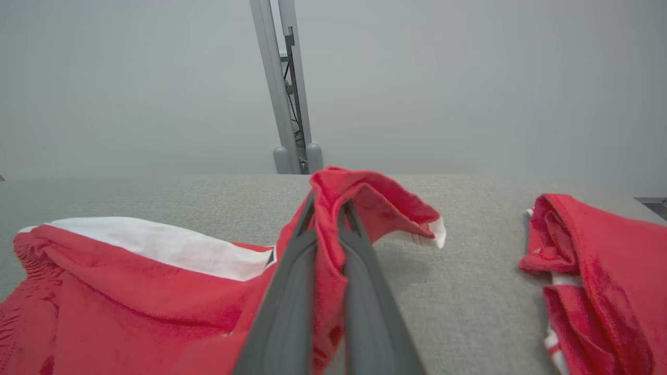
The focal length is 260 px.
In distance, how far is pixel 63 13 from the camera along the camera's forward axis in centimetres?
49.7

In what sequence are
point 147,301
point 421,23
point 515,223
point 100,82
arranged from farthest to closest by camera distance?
1. point 100,82
2. point 421,23
3. point 515,223
4. point 147,301

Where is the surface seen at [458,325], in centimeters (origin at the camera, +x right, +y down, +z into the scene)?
(8.1, 7.7, 16.0)

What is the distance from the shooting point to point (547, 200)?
204 millimetres

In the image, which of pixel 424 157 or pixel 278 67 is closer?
pixel 278 67

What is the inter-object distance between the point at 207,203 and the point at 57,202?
8.36 inches

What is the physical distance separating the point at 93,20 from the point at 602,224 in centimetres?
87.9

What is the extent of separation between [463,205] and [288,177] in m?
0.21

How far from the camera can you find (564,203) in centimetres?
19.3

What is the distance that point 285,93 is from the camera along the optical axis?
23.14 inches

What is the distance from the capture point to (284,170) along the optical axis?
0.69 metres

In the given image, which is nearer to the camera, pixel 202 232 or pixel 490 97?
pixel 202 232

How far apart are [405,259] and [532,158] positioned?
63.3cm

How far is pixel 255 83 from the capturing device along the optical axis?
1.853ft

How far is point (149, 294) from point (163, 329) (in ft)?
0.08

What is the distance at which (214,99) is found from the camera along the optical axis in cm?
59.4

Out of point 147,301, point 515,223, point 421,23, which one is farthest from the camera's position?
point 421,23

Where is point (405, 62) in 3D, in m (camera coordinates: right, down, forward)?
(0.151, -0.298, 0.518)

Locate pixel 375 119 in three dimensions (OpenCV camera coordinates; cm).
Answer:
(10.2, -20.7, 60.0)

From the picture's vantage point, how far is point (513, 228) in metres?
0.22

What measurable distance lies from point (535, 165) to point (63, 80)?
1.21 metres

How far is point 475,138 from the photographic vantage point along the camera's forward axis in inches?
23.79

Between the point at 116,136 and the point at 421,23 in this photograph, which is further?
the point at 116,136
